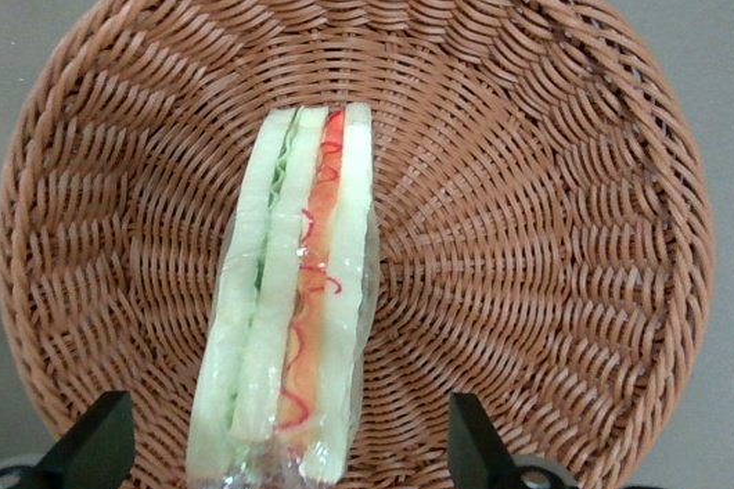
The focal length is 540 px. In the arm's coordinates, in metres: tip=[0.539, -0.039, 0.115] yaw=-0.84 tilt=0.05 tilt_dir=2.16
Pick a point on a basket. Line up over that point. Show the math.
Basket: at (542, 194)
Spot straight below the gripper: (294, 400)
Gap right in the picture ≈ 0.104 m
Gap up in the picture ≈ 0.053 m
Picture right, in the arm's axes = (cos(yaw), sin(yaw)) = (cos(-0.84), sin(-0.84)) = (0.667, -0.745)
Picture up, in the arm's axes = (-sin(yaw), cos(yaw)) = (0.745, 0.667)
Move = gap right * picture right + gap up * picture up = 0.104 * (0.667, -0.745) + 0.053 * (0.745, 0.667) = (0.109, -0.042) m
Target = tip + move = (0.539, -0.039) + (0.109, -0.042) = (0.648, -0.081) m
Distance to move = sqrt(0.109^2 + (-0.042)^2) = 0.117 m
Already lined up (within 0.02 m)? 0.117 >= 0.02, so no
